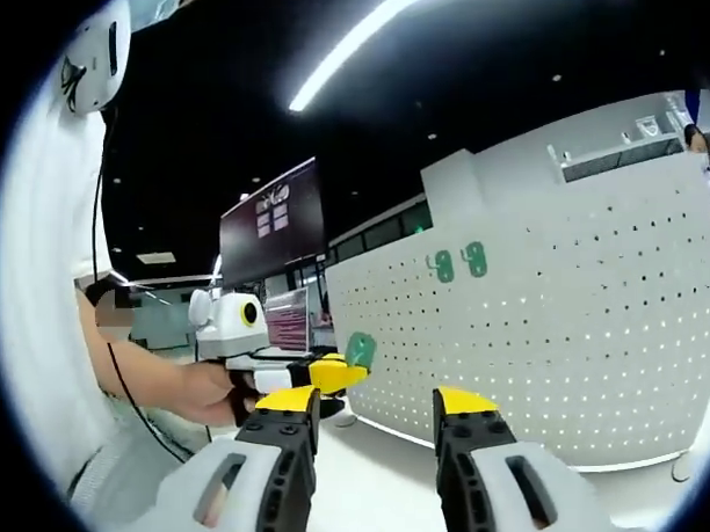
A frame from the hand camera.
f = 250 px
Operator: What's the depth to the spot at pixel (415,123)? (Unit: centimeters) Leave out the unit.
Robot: 224.8
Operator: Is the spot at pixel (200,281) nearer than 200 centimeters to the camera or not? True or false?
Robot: false
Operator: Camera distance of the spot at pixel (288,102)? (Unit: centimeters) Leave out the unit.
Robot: 161.5
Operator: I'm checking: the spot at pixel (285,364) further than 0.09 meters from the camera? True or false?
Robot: true
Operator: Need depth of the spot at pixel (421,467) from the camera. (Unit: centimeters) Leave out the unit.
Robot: 28.2
